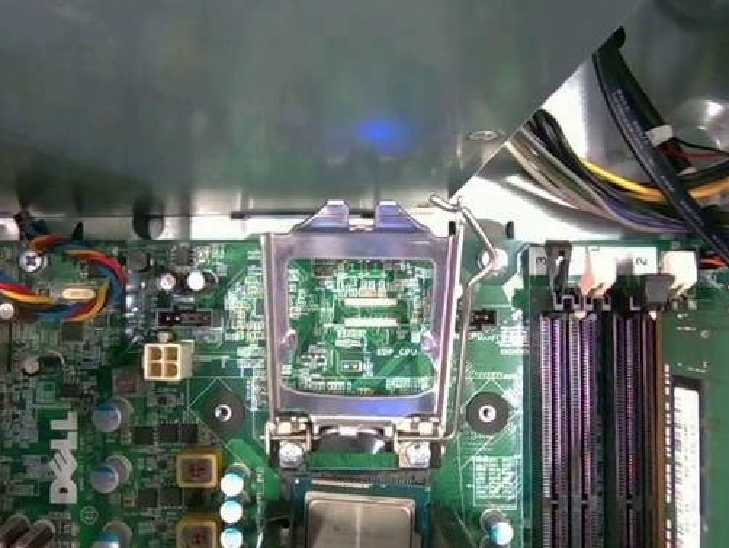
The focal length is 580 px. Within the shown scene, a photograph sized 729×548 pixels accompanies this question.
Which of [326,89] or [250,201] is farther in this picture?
[250,201]

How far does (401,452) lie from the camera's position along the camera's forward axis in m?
0.160

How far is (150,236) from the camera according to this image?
16.9 centimetres

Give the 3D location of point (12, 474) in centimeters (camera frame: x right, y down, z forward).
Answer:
(-10.2, 5.8, 15.6)

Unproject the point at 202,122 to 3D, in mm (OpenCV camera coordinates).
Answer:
(-26, -24, 91)

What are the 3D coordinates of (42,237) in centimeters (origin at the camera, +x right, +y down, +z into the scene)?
(-8.2, -0.9, 14.2)

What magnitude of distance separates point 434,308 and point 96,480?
0.336ft

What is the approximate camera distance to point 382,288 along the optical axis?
0.544 feet

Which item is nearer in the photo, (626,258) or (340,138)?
(340,138)

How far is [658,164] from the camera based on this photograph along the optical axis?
15.8 cm

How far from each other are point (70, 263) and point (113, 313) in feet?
0.064

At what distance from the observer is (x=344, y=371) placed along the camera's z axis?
16.4cm

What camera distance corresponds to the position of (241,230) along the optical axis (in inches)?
6.75

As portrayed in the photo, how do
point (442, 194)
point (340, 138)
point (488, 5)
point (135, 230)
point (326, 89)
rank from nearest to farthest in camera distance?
point (488, 5), point (326, 89), point (340, 138), point (442, 194), point (135, 230)

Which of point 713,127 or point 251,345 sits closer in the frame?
point 251,345

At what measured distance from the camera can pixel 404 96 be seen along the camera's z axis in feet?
0.271

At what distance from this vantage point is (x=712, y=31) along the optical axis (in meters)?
0.187

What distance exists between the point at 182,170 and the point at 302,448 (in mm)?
84

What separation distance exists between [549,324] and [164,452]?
11.6cm

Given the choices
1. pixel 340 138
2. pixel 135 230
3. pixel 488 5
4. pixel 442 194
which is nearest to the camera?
pixel 488 5

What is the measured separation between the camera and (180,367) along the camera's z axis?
150mm

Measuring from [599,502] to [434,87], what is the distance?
13.4cm

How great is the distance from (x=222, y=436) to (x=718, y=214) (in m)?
0.151
